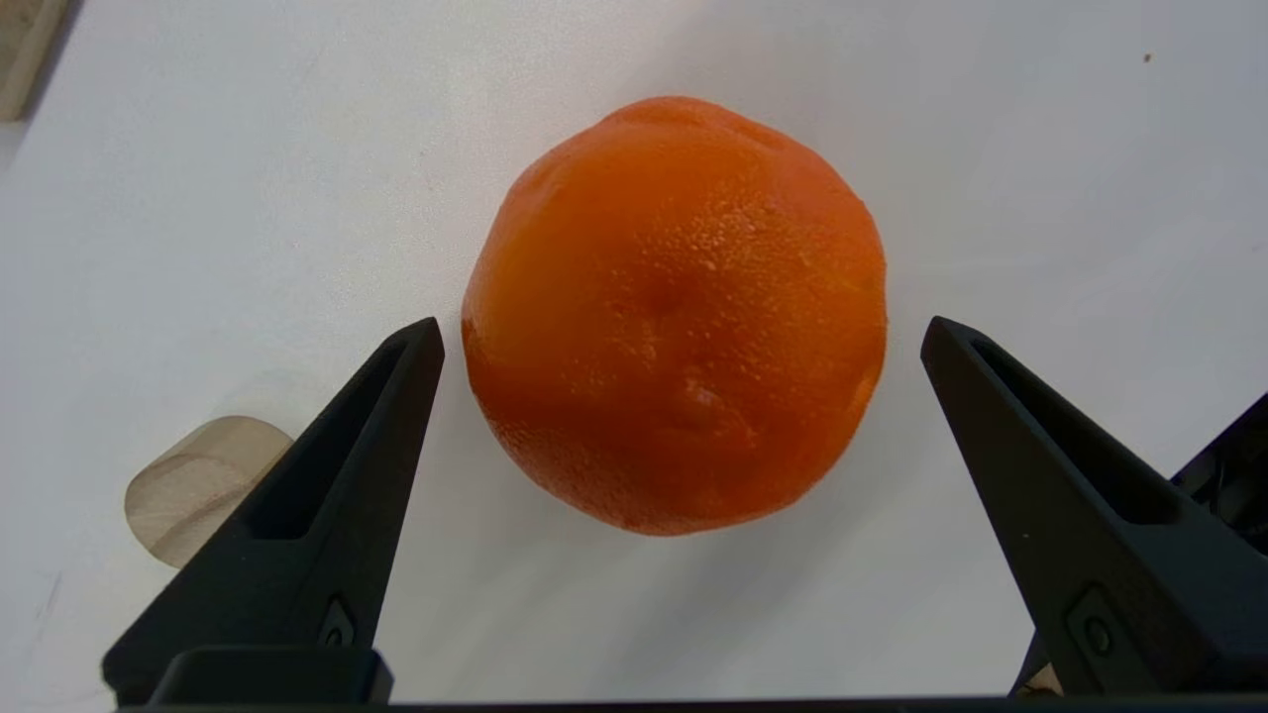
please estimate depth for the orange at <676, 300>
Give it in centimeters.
approximately 8.2 centimeters
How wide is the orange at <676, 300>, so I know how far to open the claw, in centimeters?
approximately 6.2 centimeters
